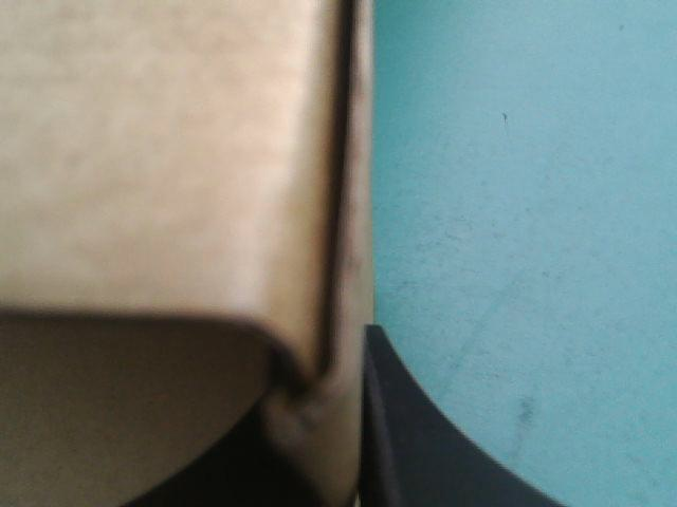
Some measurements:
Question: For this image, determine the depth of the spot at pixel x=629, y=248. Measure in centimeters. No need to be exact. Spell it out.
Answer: twenty-one centimetres

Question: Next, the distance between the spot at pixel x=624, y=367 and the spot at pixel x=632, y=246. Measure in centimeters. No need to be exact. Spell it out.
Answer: five centimetres

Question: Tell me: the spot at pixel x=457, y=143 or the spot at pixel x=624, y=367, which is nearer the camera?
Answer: the spot at pixel x=624, y=367

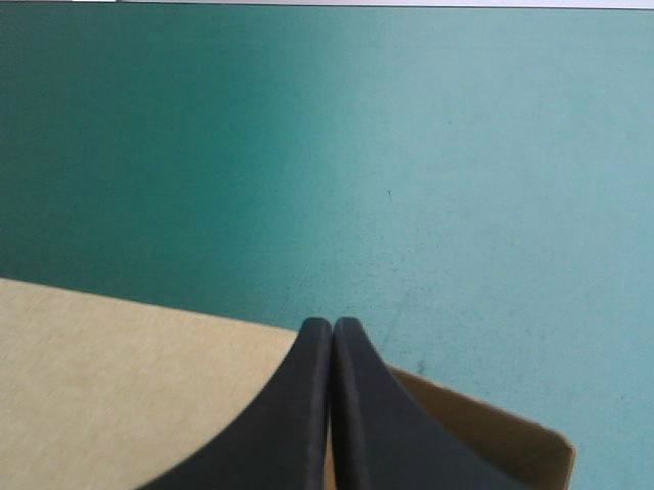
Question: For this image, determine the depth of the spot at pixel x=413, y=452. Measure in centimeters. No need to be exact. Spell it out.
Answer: seven centimetres

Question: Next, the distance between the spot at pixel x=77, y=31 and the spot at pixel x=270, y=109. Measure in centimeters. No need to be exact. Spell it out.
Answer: twenty-five centimetres

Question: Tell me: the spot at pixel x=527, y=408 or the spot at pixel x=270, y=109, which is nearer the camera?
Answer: the spot at pixel x=527, y=408

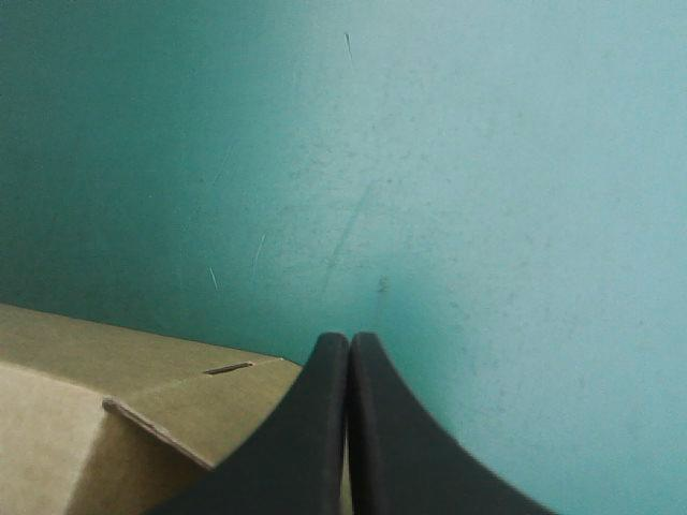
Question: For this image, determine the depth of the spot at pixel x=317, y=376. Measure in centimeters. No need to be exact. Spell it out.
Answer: ten centimetres

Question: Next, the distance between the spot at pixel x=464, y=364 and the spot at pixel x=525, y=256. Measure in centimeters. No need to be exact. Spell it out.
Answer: six centimetres

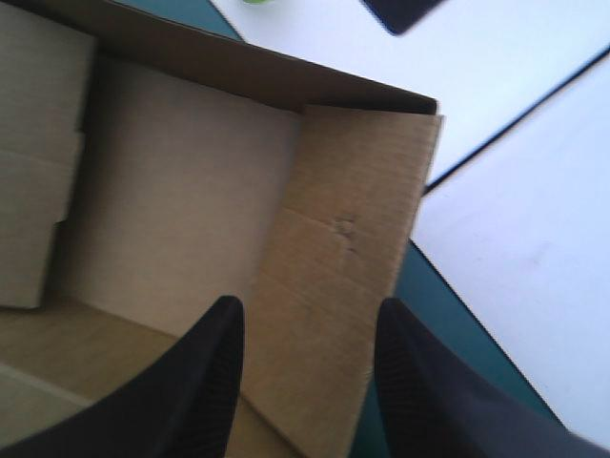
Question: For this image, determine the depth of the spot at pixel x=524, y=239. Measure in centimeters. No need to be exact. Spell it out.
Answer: thirty-four centimetres

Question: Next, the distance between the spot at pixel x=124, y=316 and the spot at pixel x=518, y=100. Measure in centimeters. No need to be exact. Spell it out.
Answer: thirty-three centimetres

